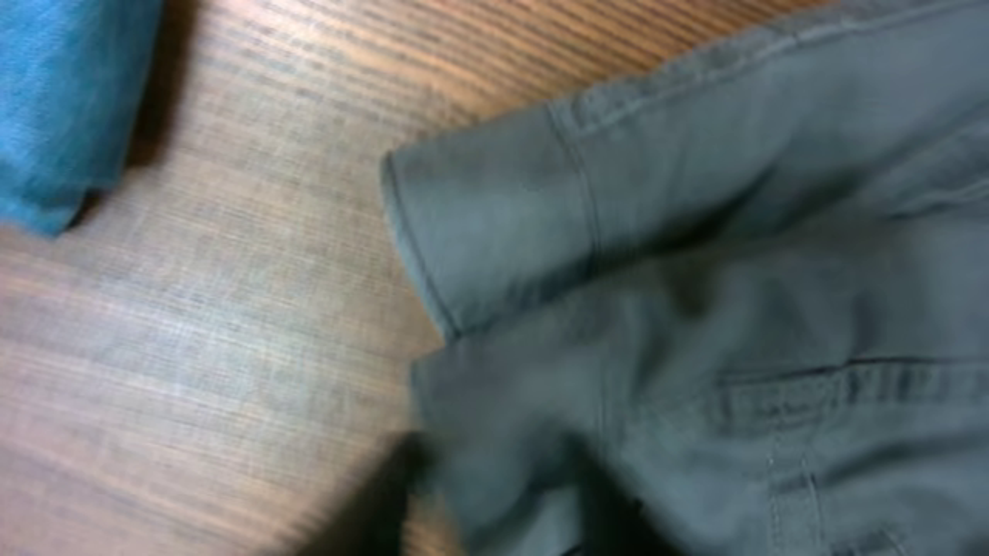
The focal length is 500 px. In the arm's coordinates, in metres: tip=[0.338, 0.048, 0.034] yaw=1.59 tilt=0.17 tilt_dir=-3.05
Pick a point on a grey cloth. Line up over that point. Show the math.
Grey cloth: at (696, 238)
Spot straight below the gripper: (494, 359)
Error right in the image ≈ 0.052 m
Error up in the image ≈ 0.033 m
Image right, in the arm's axes = (cos(yaw), sin(yaw)) = (cos(1.59), sin(1.59)) = (-0.019, 1.000)
Image up, in the arm's axes = (-sin(yaw), cos(yaw)) = (-1.000, -0.019)
Move = error right · image right + error up · image up = 0.052 · (-0.019, 1.000) + 0.033 · (-1.000, -0.019) = (-0.034, 0.051) m
Goal = tip + move = (0.338, 0.048) + (-0.034, 0.051) = (0.304, 0.099) m
Length of the move = √((-0.034)² + 0.051²) = 0.061 m
Lined up before moving (within 0.02 m)? 0.061 ≥ 0.02, so no
